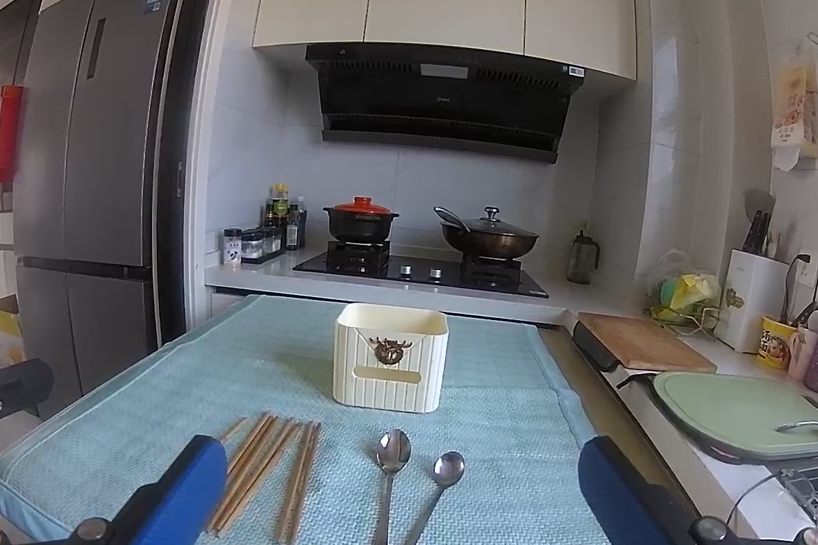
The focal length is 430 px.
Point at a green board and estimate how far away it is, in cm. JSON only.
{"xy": [733, 414], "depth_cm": 47.7}
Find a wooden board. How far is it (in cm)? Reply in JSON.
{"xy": [641, 343], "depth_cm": 76.8}
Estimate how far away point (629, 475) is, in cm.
8.7
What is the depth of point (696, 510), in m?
0.38
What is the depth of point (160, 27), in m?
0.92
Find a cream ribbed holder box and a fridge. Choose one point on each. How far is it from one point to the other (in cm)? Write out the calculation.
Cream ribbed holder box: at (390, 352), depth ≈ 59.5 cm
Fridge: at (85, 195), depth ≈ 108.8 cm
Difference across the image ≈ 111.4 cm
Depth difference = 108.8 - 59.5 = 49.3 cm
Straight-line distance = √(difference across the image² + depth difference²) = √(111.4² + 49.3²) = 121.8 cm
